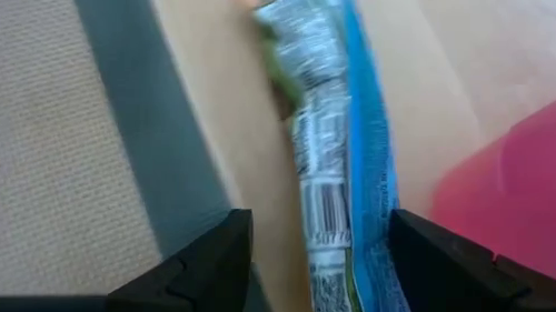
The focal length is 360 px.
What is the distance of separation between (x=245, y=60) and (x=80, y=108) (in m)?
0.055

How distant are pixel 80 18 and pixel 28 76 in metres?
0.026

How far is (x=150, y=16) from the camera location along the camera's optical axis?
4.95 inches

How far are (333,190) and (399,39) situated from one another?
0.243 ft

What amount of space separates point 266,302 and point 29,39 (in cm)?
11.3

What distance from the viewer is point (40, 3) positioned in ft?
0.401

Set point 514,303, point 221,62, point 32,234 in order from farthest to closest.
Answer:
point 221,62 > point 32,234 > point 514,303

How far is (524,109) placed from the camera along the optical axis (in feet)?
0.438

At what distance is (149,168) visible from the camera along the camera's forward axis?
0.112 meters

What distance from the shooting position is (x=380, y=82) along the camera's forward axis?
0.129 m

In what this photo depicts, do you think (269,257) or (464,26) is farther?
(464,26)

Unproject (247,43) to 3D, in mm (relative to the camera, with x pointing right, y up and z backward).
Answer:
(-11, 39, -127)

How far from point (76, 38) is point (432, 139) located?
126mm

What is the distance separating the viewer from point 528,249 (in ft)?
0.391

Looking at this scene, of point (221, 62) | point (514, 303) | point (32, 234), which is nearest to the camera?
point (514, 303)

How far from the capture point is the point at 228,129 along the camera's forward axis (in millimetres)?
118

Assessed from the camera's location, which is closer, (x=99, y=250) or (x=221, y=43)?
(x=99, y=250)

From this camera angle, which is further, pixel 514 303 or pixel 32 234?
pixel 32 234

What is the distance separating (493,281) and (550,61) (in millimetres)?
122

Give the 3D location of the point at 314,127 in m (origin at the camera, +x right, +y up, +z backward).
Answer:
(0.010, 0.008, -0.100)

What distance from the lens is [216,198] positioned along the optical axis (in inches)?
4.41

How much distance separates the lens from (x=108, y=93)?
0.383ft

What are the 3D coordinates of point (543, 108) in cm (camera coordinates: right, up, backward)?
(10.2, 1.8, -13.4)
